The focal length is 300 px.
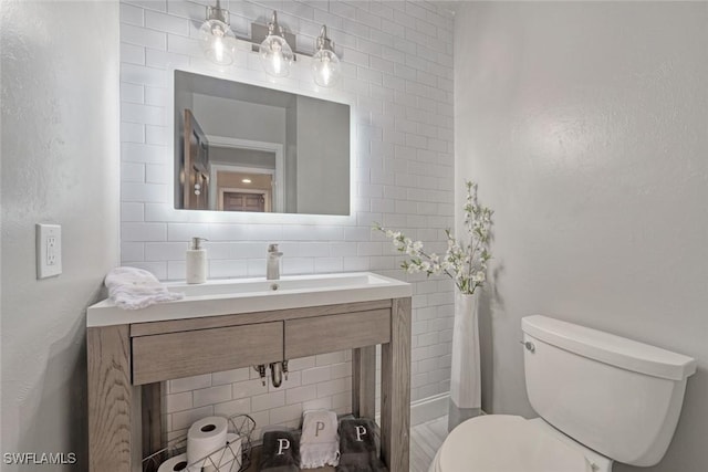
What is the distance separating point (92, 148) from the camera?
3.09ft

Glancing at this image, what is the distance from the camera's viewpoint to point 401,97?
5.89 feet

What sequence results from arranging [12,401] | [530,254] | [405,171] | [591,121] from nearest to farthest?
[12,401], [591,121], [530,254], [405,171]

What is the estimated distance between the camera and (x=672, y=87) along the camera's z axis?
100 cm

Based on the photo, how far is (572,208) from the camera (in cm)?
129

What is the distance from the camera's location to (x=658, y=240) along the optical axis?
103cm

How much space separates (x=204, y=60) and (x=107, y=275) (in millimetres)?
1004

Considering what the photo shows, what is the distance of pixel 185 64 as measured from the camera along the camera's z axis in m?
1.35

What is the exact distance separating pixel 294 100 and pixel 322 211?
1.92 ft

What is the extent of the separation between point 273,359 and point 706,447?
1386 mm

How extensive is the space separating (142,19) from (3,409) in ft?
4.77

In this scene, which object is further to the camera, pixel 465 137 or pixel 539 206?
pixel 465 137

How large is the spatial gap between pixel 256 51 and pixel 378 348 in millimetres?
1654

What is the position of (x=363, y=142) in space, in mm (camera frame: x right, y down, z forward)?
(53, -526, 1698)

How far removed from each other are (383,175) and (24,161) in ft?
4.69

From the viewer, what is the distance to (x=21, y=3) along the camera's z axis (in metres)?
0.57

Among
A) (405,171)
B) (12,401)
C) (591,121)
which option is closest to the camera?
(12,401)

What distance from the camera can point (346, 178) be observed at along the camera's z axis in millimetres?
1663

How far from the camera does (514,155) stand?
155 centimetres

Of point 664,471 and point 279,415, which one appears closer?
point 664,471

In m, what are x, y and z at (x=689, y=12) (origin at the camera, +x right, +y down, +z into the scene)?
(1.06, -0.70, 0.96)

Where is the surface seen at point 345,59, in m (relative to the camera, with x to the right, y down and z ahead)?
(-0.05, -0.97, 1.66)

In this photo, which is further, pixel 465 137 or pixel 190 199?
pixel 465 137
